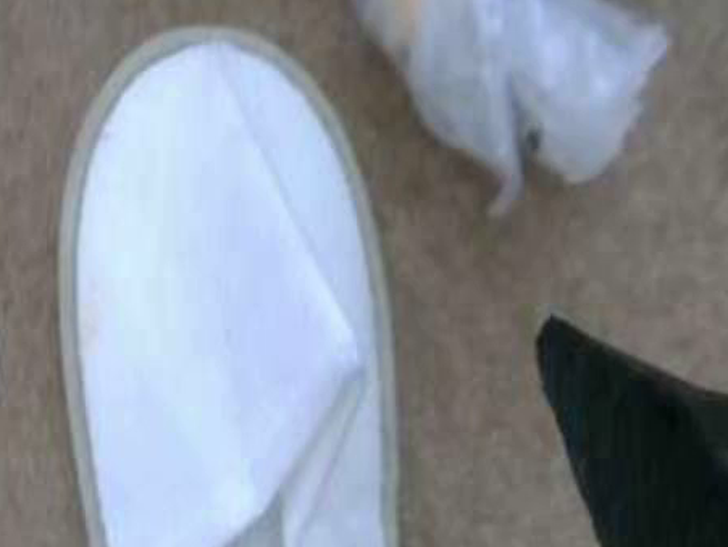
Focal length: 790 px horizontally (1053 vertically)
camera to the surface at (220, 115) distance pls
In centimetres, please. Roughly is fine. Just the number.
Answer:
29
camera to the surface at (493, 81) distance pls
In centimetres, please. Roughly is fine. Just the number.
Answer:
28
camera to the surface at (107, 376) distance pls
In centimetres, please. Roughly is fine. Just the number.
Answer:
25
camera to the surface at (96, 25) distance pls
In centimetres, please. Roughly is fine. Just the number.
Answer:
30
camera to the surface at (701, 297) distance pls
In centimetres, please. Roughly is fine. Just the number.
Answer:
32
camera to the surface at (154, 171) distance pls
In centimetres, please. Roughly is fine. Just the number.
Answer:
28
What depth would a depth sensor at the camera report for the surface at (441, 23)? In centimetres, please. Roughly is fine. Just the number.
Answer:
28
How far apart are the surface at (154, 171) and the surface at (493, 81) in real space, point to point? In centimetres, please. Roughly is fine. Just the number.
Answer:
12
